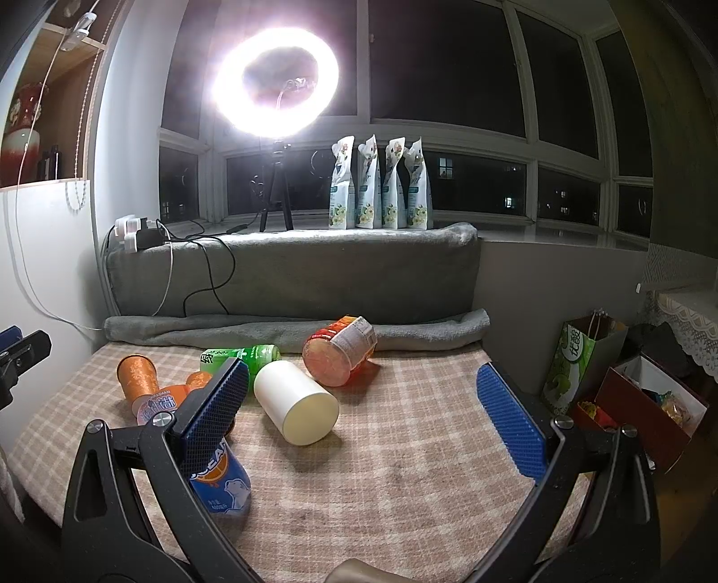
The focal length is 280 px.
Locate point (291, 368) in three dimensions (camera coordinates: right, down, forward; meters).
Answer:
(-0.084, 0.102, 0.317)

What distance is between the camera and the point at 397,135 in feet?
3.618

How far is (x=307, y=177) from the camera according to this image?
1.161 meters

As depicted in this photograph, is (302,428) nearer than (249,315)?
Yes

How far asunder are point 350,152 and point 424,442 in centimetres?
56.8

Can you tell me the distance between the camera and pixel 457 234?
1.601 ft

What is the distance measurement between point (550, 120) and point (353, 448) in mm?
1733

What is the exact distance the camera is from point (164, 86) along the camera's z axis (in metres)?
0.581

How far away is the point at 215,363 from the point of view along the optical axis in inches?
13.35

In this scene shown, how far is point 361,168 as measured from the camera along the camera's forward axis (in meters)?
0.614

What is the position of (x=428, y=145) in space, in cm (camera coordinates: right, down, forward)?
(31.0, -63.1, 112.8)

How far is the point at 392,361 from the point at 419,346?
0.054 meters

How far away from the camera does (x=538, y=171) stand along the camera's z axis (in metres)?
1.170

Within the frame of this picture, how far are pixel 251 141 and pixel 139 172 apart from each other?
591 millimetres

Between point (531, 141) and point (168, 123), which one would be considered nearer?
point (168, 123)

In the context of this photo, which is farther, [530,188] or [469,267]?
[530,188]

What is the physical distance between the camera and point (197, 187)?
105.7cm

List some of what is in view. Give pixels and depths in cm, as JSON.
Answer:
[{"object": "cloth", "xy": [404, 471], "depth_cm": 23.5}, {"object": "orange noodle tub", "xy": [342, 351], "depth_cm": 35.2}, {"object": "white cup", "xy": [294, 406], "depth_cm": 25.1}, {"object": "blue-and-orange bottle", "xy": [219, 478], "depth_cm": 15.6}, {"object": "orange cup", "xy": [137, 375], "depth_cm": 27.4}]
